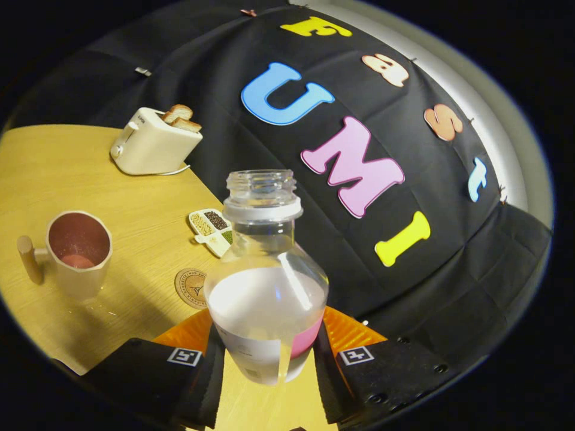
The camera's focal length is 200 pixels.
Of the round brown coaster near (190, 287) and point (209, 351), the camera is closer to point (209, 351).
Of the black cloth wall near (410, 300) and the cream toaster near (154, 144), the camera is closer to the cream toaster.
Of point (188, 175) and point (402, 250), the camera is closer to point (188, 175).
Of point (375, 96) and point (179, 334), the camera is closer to point (179, 334).
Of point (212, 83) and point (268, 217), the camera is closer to point (268, 217).
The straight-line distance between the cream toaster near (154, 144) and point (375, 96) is 83.3 centimeters.
